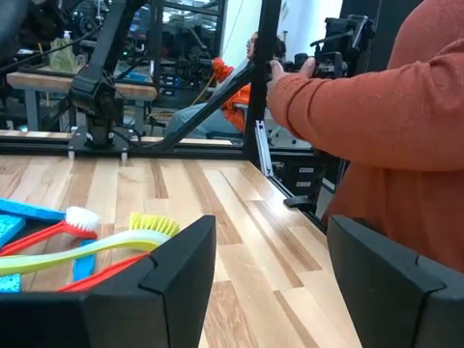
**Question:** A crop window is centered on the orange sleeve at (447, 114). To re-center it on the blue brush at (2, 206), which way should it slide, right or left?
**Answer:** left

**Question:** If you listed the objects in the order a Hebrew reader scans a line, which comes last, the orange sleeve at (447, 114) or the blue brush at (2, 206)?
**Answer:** the blue brush

